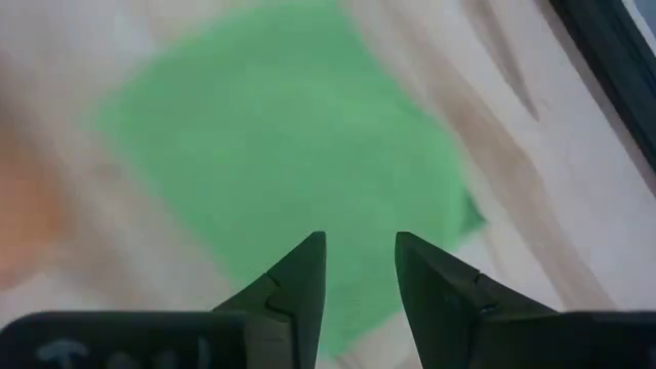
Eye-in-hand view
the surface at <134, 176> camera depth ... 9 inches
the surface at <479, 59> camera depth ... 8 inches
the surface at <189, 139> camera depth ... 9 inches
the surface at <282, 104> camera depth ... 9 inches
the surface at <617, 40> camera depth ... 8 inches
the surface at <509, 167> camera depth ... 9 inches
